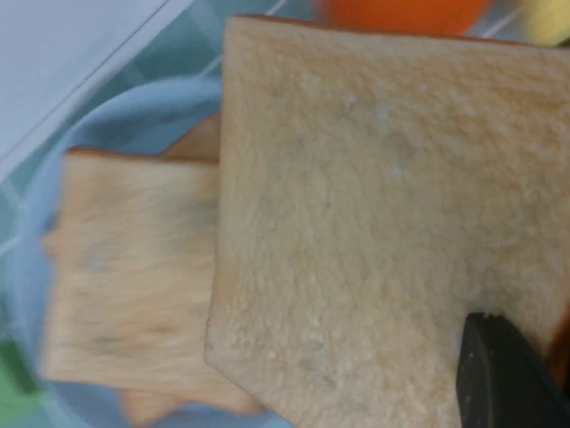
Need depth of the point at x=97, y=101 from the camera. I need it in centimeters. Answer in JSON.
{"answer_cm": 30.6}

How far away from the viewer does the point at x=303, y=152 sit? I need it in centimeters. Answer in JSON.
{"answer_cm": 12.9}

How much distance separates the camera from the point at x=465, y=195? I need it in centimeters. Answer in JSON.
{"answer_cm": 10.8}

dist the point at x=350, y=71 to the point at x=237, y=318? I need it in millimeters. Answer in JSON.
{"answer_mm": 73}

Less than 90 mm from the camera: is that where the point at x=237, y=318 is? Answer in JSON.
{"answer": false}

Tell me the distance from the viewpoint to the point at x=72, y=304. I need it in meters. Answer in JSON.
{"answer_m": 0.269}

